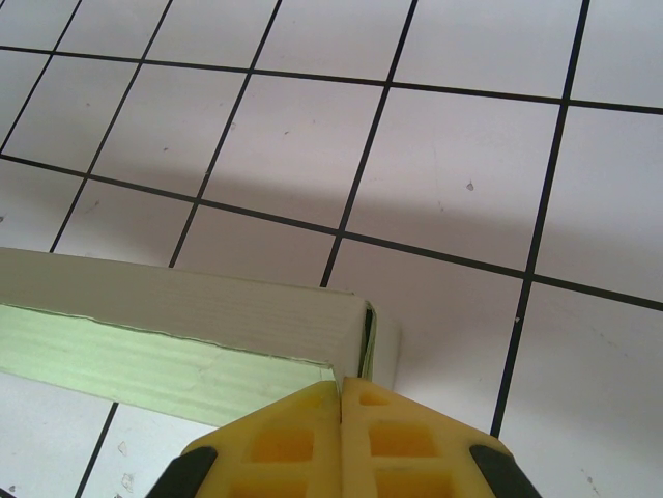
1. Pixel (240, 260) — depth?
0.243 meters.
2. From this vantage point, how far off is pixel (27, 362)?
0.139 meters.
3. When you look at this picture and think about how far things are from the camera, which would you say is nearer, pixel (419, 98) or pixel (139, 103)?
Pixel (419, 98).
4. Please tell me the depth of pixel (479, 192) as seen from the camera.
0.218 meters.
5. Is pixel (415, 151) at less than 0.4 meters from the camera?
Yes.
